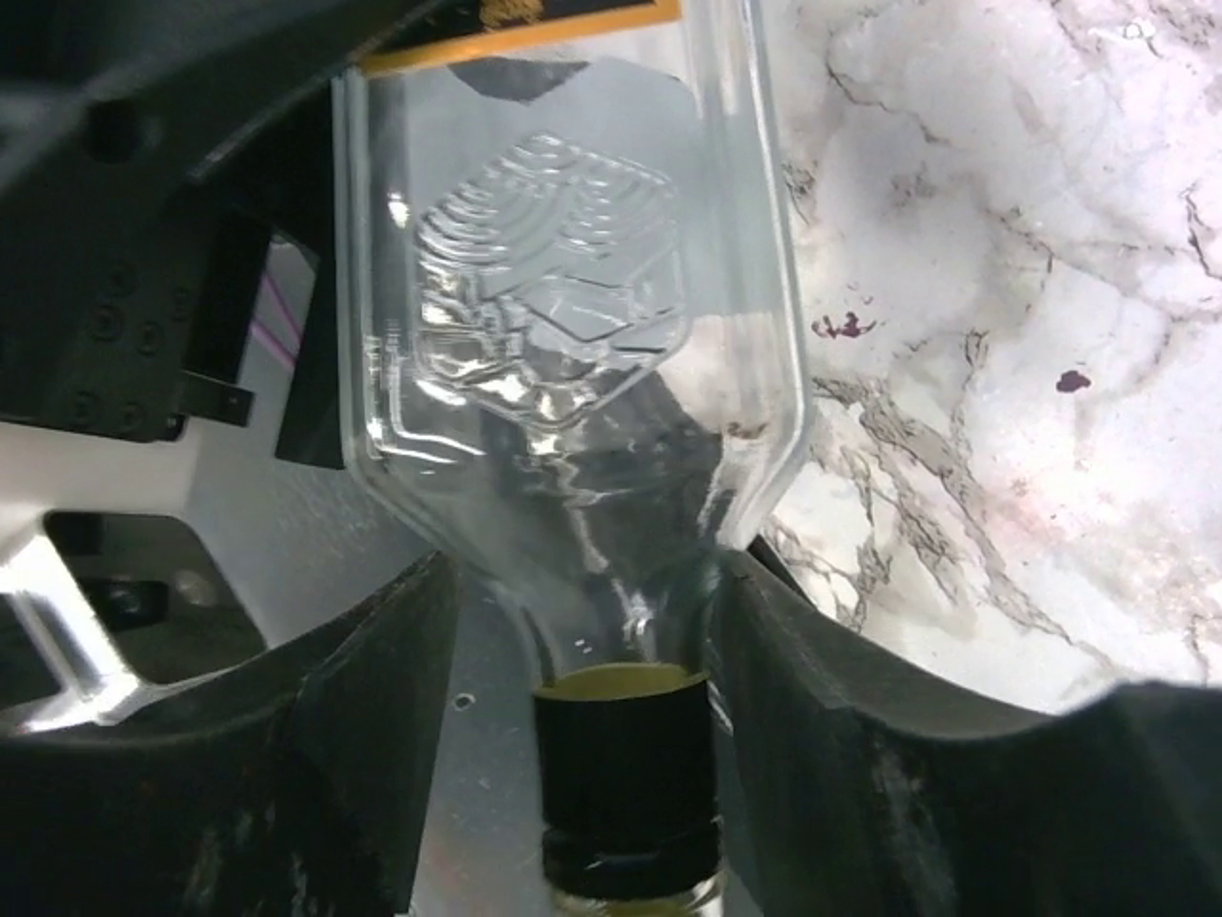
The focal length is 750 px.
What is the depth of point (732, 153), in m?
0.107
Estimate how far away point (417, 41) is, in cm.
10.4
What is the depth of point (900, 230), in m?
0.273
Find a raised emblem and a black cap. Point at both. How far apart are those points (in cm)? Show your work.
Raised emblem: at (547, 268), depth ≈ 10.6 cm
Black cap: at (627, 767), depth ≈ 11.4 cm
Gap across the image ≈ 7.5 cm
Depth gap = 11.4 − 10.6 = 0.8 cm
Straight-line distance = √(gap across the image² + depth gap²) = √(7.5² + 0.8²) = 7.5 cm
